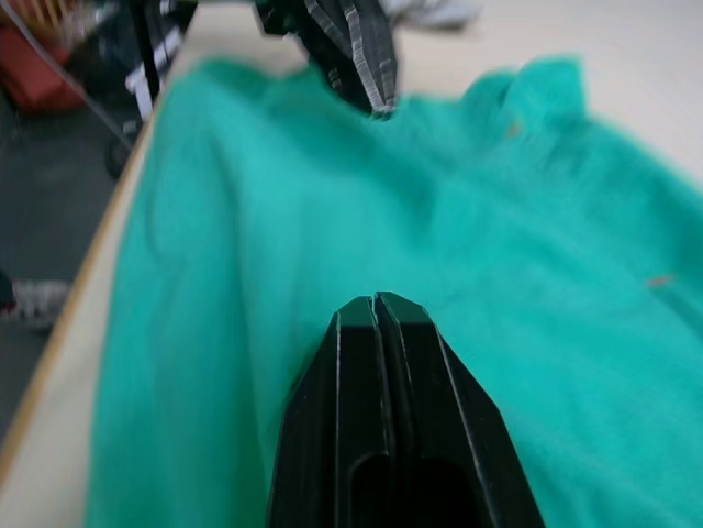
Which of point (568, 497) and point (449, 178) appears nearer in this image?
point (568, 497)

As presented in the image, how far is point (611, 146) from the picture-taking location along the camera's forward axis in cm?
21.3

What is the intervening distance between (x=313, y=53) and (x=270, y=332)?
13.3 centimetres

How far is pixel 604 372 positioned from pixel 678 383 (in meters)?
0.020

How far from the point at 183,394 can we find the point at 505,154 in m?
0.176

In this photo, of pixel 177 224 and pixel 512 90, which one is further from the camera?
pixel 512 90

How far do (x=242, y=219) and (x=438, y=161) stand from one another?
0.304 ft

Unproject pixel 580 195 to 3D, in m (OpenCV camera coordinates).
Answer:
(0.102, -0.029, 0.191)

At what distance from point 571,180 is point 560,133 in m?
0.042

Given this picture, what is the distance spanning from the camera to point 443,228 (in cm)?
15.7

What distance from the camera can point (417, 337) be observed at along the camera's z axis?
7.2cm

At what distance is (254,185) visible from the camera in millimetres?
149

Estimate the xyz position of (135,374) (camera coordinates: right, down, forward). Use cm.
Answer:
(-5.9, 3.1, 11.5)

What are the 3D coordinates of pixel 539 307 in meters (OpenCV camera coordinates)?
(0.062, 0.016, 0.141)

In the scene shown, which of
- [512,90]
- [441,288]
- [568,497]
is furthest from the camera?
[512,90]

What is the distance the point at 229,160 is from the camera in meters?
0.162

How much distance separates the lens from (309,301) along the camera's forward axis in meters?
0.116

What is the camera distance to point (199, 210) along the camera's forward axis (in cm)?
15.2

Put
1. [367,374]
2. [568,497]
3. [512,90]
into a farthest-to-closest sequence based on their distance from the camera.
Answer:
[512,90]
[568,497]
[367,374]

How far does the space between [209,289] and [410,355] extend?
0.266 ft

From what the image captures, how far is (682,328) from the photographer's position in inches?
5.54

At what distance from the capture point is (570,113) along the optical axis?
236 millimetres

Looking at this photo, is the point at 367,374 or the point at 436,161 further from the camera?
the point at 436,161
